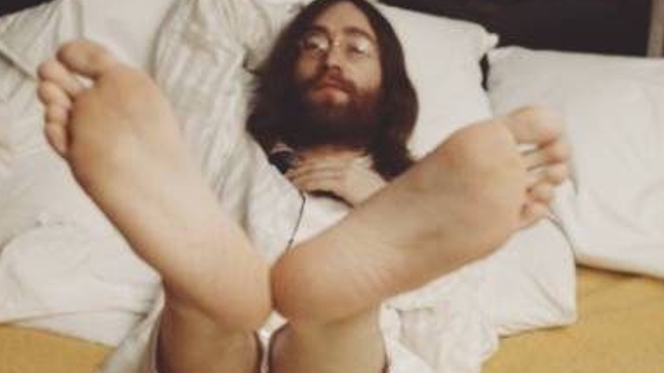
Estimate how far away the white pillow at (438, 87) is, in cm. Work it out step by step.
Endpoints: (416, 11), (417, 157)
Physical span ≈ 27.8 cm
Span in the image = √((417 − 416)² + (157 − 11)²) = 146 px
Focal length ≈ 1060 px
Depth = focal length × physical span / span in the image = 1060 × 27.8 / 146 = 201.8 cm
